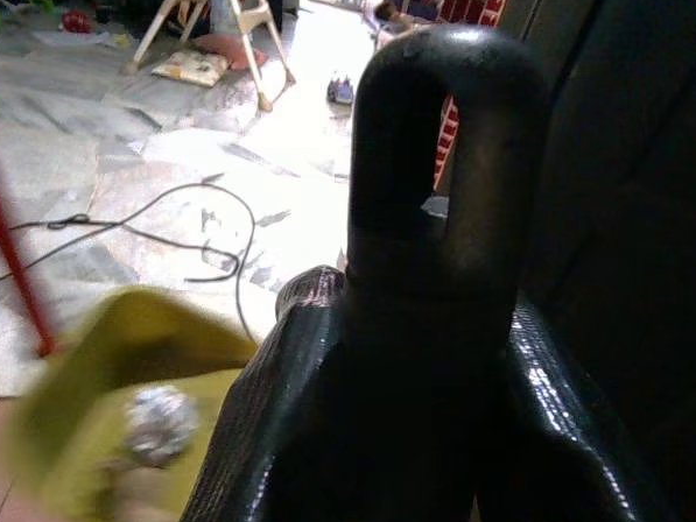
**Question:** Measure how far the crumpled silvery scrap at (159, 421) and the spot at (107, 220) are from each other.
**Answer:** about 94 centimetres

**Question:** The spot at (76, 204): more than 60 centimetres from the lens or not?
**Answer:** yes

**Question:** Depth reading at the crumpled silvery scrap at (159, 421)?
**Answer:** about 56 centimetres

**Question:** dist the spot at (268, 346) to the spot at (76, 204)?
**Answer:** about 151 centimetres

